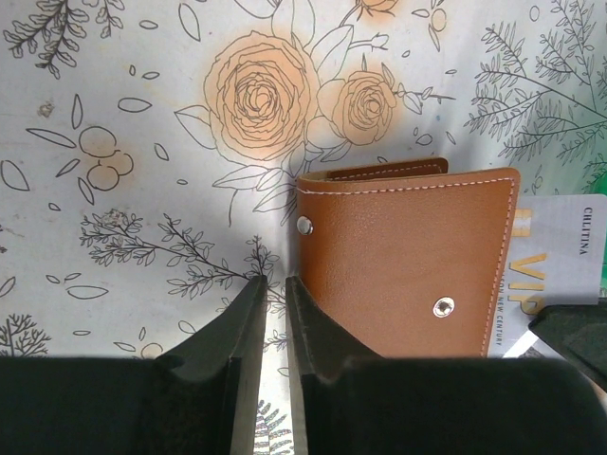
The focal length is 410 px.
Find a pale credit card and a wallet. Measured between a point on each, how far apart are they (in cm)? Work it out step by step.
Pale credit card: pixel (555, 260), depth ≈ 15.1 cm
Wallet: pixel (404, 225), depth ≈ 13.6 cm
Difference in the image plane ≈ 6.2 cm
Depth difference = 15.1 - 13.6 = 1.5 cm
Distance = sqrt(difference in the image plane^2 + depth difference^2) = sqrt(6.2^2 + 1.5^2) = 6.4 cm
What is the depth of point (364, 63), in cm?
14.1
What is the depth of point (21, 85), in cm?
9.9
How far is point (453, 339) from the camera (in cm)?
15.9
